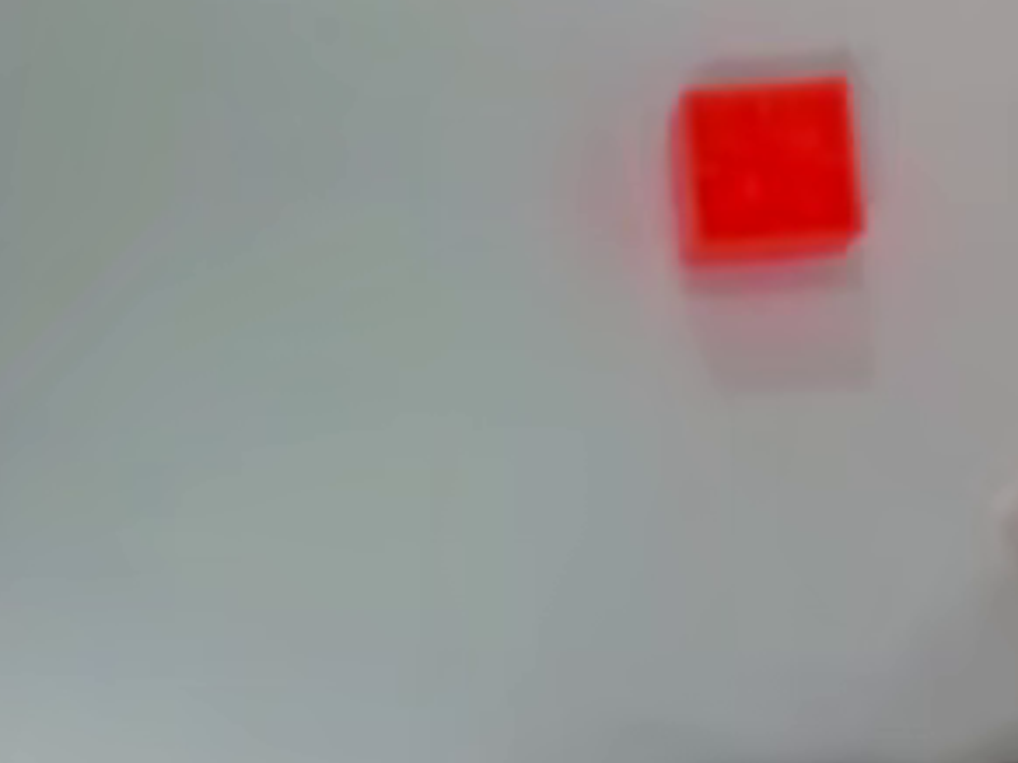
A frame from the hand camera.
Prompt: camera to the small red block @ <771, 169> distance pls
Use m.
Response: It's 0.209 metres away.

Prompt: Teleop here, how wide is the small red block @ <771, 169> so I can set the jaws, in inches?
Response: About 0.7 inches across.

